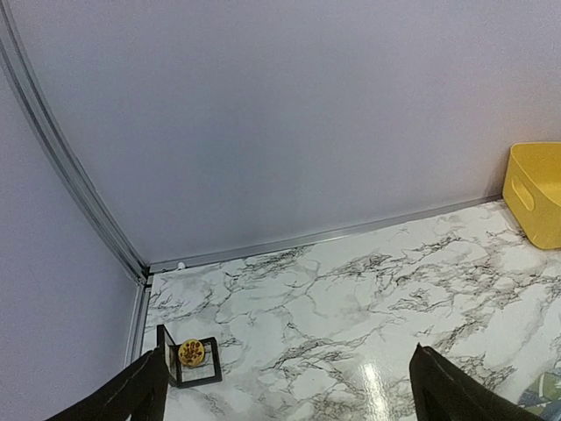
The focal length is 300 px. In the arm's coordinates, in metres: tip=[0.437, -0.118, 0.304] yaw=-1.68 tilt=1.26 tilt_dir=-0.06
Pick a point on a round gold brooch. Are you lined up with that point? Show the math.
Round gold brooch: at (191, 353)
Where the gripper would land, going straight down: below the picture
Offset right in the picture ≈ -0.186 m
Offset up in the picture ≈ 0.117 m
Picture right, in the arm's axes = (cos(yaw), sin(yaw)) = (cos(-1.68), sin(-1.68)) = (-0.109, -0.994)
Picture up, in the arm's axes = (-sin(yaw), cos(yaw)) = (0.994, -0.109)
Move = offset right × picture right + offset up × picture up = -0.186 × (-0.109, -0.994) + 0.117 × (0.994, -0.109) = (0.137, 0.172) m
Goal = tip + move = (0.437, -0.118) + (0.137, 0.172) = (0.574, 0.054) m
Length of the move = √(0.137² + 0.172²) = 0.220 m
Lined up (within 0.02 m)? 0.220 ≥ 0.02, so no
